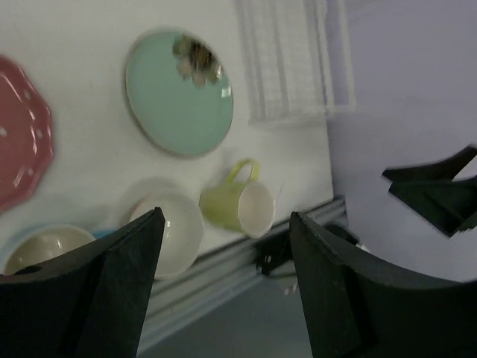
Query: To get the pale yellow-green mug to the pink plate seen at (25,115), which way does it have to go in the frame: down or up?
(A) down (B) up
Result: (B)
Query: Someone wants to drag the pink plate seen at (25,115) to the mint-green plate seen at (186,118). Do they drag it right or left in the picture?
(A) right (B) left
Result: (A)
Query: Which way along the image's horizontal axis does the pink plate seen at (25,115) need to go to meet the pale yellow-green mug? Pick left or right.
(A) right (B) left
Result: (A)
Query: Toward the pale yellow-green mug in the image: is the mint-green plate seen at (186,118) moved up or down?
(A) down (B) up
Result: (A)
